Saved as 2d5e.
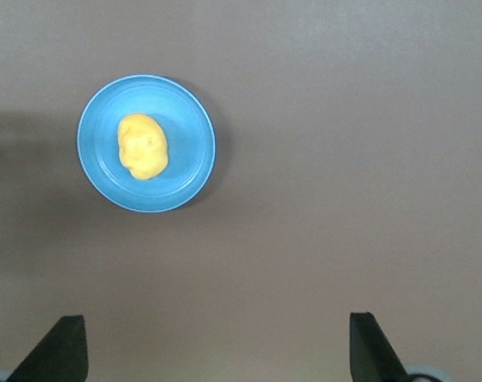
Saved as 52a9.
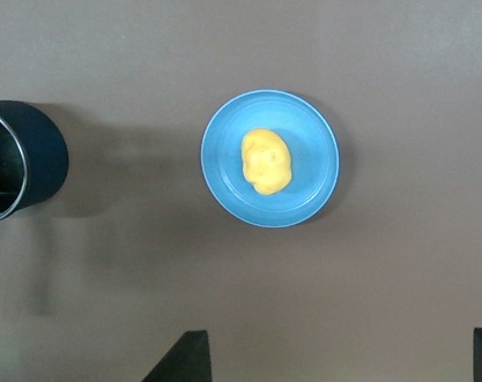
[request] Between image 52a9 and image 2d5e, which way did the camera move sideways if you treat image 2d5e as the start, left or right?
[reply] left
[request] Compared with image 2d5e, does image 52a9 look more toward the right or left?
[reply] left
